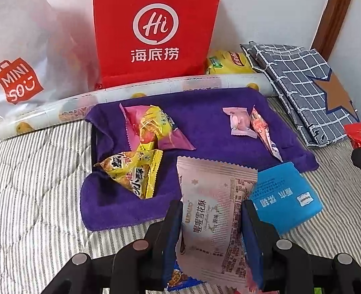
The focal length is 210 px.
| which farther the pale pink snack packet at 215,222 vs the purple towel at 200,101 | The purple towel |
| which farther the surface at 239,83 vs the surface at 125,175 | The surface at 239,83 |
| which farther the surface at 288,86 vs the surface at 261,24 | The surface at 261,24 |
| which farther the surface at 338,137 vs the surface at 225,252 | The surface at 338,137 |
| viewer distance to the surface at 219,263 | 3.9 inches |
